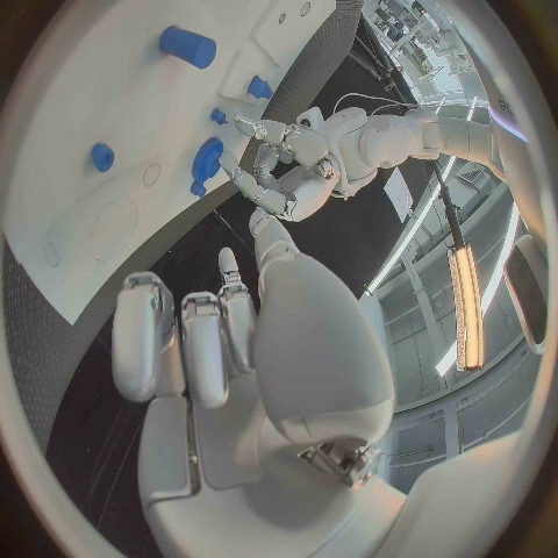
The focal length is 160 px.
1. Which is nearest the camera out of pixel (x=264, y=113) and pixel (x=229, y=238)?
Pixel (x=264, y=113)
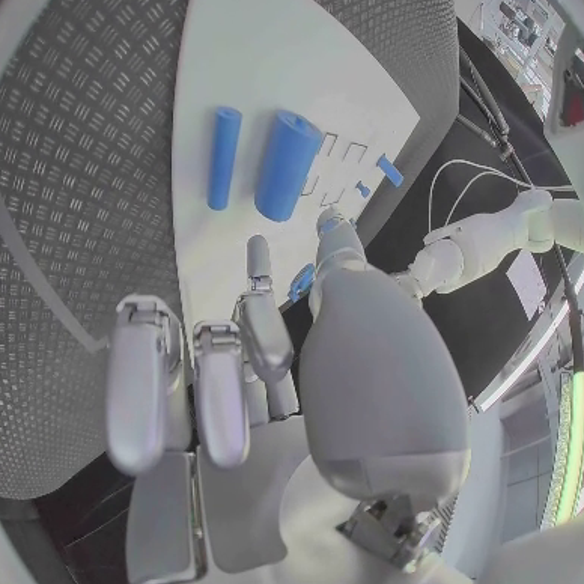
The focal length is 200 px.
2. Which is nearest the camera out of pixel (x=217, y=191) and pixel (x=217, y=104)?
Pixel (x=217, y=104)
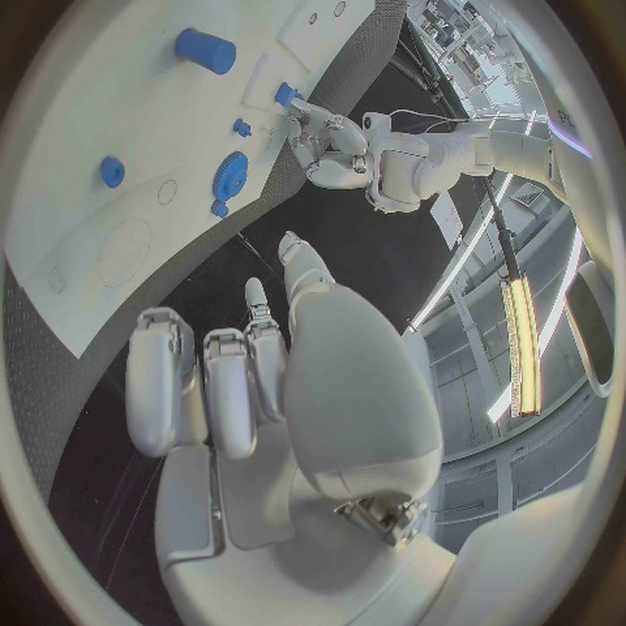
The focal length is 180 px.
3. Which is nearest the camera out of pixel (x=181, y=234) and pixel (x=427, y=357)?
Pixel (x=181, y=234)
